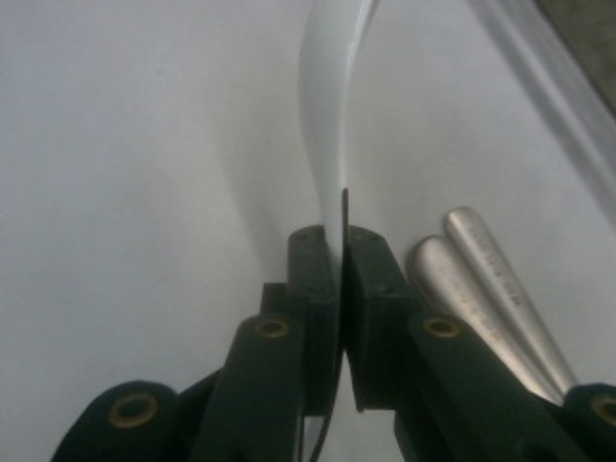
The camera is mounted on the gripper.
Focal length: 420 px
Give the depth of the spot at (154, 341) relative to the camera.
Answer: 13.3 cm
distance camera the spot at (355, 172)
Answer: 15.4 cm
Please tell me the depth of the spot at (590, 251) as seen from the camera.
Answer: 15.1 cm
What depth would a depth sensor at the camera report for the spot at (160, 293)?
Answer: 13.8 cm
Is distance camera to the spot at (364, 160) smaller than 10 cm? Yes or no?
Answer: no
